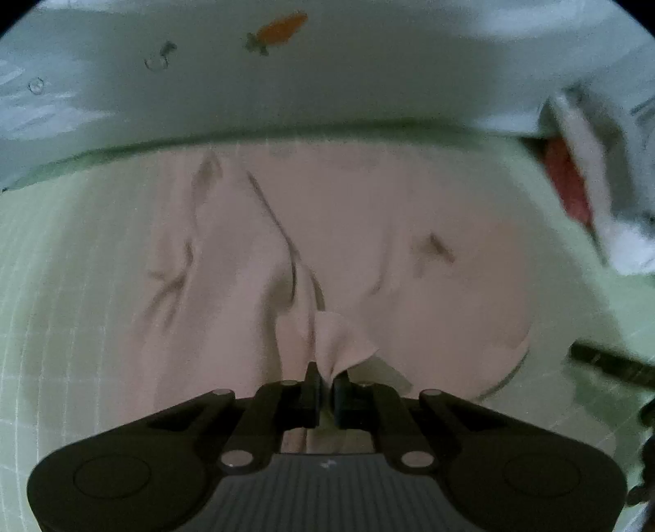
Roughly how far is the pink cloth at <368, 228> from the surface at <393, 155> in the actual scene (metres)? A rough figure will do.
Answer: 0.14 metres
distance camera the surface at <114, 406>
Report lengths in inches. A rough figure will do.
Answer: 7 inches
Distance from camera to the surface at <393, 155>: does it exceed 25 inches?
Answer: no
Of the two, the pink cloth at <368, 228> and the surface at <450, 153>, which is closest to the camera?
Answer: the pink cloth at <368, 228>
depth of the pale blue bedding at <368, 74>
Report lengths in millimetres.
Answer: 299 millimetres
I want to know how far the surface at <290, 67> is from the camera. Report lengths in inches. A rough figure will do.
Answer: 11 inches
